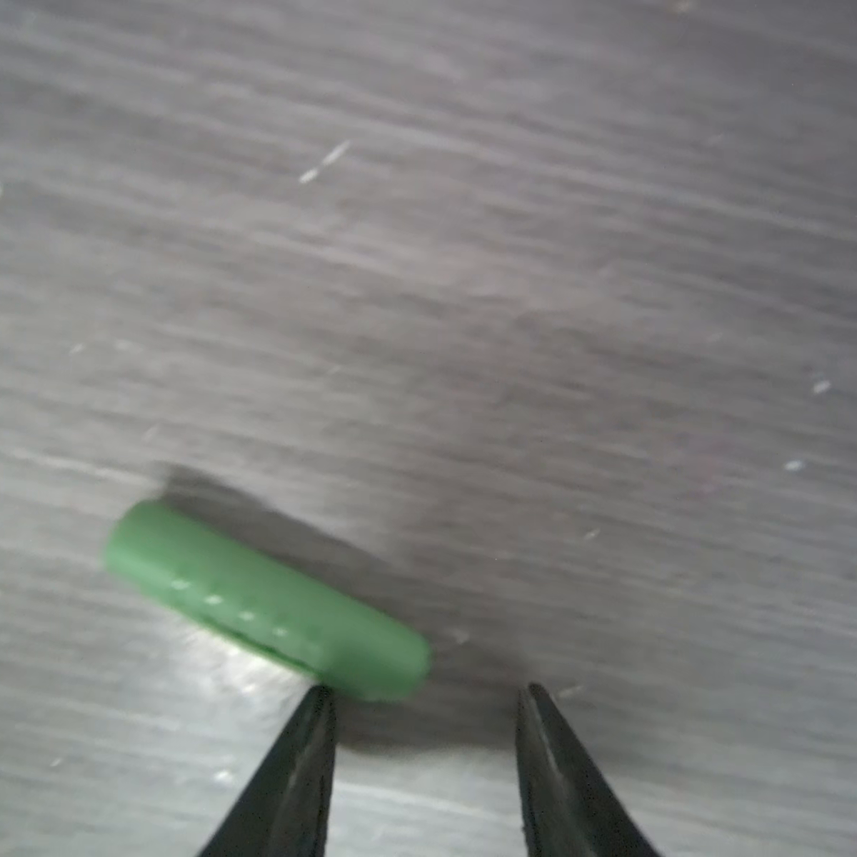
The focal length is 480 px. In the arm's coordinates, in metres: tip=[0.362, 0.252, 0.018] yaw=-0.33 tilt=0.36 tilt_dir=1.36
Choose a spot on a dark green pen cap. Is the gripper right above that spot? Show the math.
Dark green pen cap: pixel (286, 617)
Where the gripper would land: (425, 697)
Error right in the picture ≈ -0.023 m
Error up in the picture ≈ 0.021 m
Picture right, in the arm's axes = (cos(yaw), sin(yaw)) = (cos(-0.33), sin(-0.33)) = (0.946, -0.324)
Picture up, in the arm's axes = (-sin(yaw), cos(yaw)) = (0.324, 0.946)
Move = error right × picture right + error up × picture up = -0.023 × (0.946, -0.324) + 0.021 × (0.324, 0.946) = (-0.015, 0.027) m
Target = tip + move = (0.362, 0.252) + (-0.015, 0.027) = (0.347, 0.279) m
Length of the move = √((-0.015)² + 0.027²) = 0.031 m
Lined up (within 0.02 m)? 0.031 ≥ 0.02, so no
